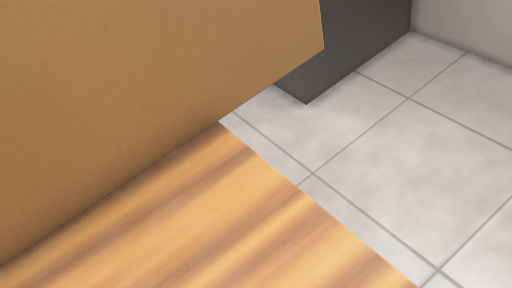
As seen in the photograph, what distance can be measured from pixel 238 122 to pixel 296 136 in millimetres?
237

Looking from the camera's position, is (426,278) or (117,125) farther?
(426,278)

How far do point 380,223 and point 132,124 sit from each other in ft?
3.034

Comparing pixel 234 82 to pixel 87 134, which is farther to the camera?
pixel 234 82

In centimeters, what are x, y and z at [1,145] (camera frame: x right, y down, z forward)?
(-20.0, 0.1, 33.7)

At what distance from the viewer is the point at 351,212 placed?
1.214 m

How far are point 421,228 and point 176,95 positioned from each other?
0.926 meters

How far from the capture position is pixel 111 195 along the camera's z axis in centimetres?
42.4

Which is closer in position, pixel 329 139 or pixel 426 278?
pixel 426 278

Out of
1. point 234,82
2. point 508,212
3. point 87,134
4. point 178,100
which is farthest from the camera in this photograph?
point 508,212

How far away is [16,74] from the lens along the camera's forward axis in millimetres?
318

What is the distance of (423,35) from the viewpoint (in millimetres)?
1692

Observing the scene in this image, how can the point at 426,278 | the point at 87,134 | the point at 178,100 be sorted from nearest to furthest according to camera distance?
the point at 87,134, the point at 178,100, the point at 426,278

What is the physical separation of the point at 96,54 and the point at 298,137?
1144 millimetres

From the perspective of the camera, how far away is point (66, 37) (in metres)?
0.327

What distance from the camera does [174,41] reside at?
0.386 meters

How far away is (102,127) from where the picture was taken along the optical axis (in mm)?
384

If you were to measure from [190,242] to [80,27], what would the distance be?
19.5cm

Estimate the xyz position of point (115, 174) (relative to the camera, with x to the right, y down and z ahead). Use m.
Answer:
(-0.137, 0.030, 0.418)

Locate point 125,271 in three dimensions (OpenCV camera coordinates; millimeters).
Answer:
(-110, 107, 361)

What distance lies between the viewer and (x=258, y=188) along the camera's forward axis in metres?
0.392

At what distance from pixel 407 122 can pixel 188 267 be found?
1.198 meters

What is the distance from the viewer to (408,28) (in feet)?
5.633
